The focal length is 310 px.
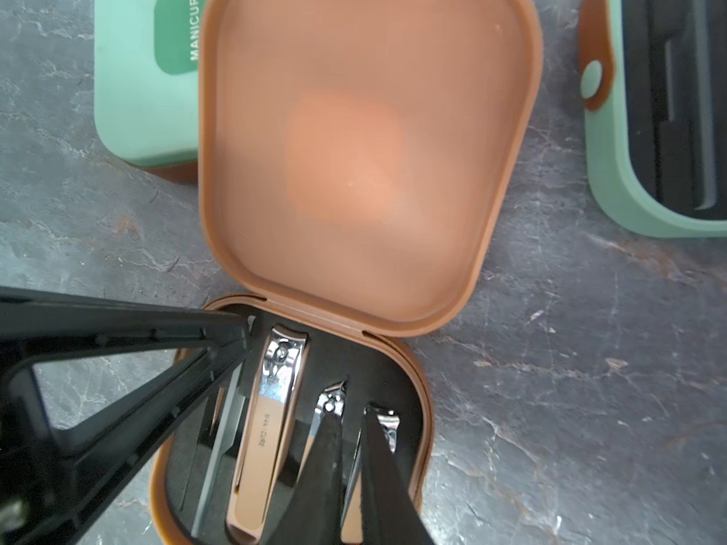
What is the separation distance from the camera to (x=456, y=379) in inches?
5.11

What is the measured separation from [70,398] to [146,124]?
0.470ft

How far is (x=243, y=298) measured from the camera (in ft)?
0.42

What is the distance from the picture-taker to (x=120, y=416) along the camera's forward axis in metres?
0.10

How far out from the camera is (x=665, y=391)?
0.12 metres

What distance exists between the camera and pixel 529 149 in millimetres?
129

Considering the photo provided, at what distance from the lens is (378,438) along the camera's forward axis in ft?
0.27

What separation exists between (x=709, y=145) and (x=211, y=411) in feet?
0.68

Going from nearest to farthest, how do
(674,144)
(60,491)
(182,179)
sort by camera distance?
(60,491)
(674,144)
(182,179)

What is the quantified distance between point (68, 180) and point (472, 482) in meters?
0.25

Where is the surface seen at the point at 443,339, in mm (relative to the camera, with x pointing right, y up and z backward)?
(34, -26, -131)

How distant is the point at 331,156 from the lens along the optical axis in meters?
0.10

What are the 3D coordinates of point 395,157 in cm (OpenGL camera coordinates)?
(1.0, 3.5, -10.0)

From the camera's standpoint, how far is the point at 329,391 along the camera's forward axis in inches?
4.98

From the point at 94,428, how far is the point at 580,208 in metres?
0.19

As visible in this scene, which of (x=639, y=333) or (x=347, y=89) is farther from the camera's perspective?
(x=639, y=333)

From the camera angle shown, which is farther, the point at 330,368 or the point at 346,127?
the point at 330,368

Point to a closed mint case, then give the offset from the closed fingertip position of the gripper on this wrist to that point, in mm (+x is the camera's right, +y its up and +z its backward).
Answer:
(140,95), offset (-96, 122, -33)
